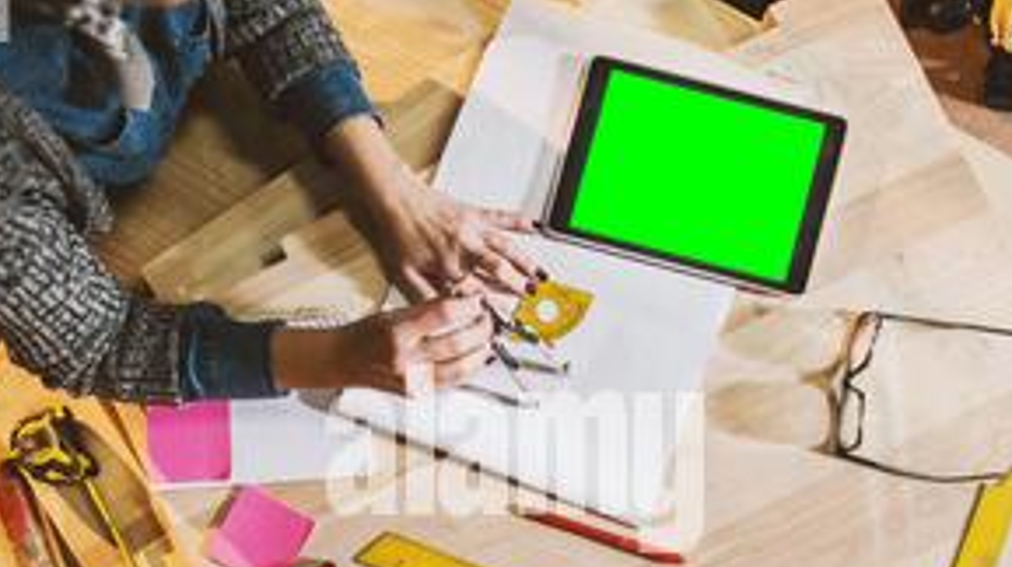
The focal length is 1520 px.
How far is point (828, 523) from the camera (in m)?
1.318
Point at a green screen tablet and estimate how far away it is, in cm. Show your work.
Position in the image: (698, 176)
Endpoints: (572, 145), (824, 208)
Apparent span = √((824 − 572)² + (208 − 145)²) = 260 px
Actual span ≈ 23.3 cm
Distance = focal length × actual span / apparent span = 1520 × 23.3 / 260 = 136.2 cm
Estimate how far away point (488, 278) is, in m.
1.336
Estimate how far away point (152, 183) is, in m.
1.419
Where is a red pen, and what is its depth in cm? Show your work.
Position in the image: (604, 537)
Endpoints: (516, 509), (681, 561)
Apparent span = √((681 − 516)² + (561 − 509)²) = 173 px
Actual span ≈ 14.9 cm
Distance = focal length × actual span / apparent span = 1520 × 14.9 / 173 = 130.9 cm
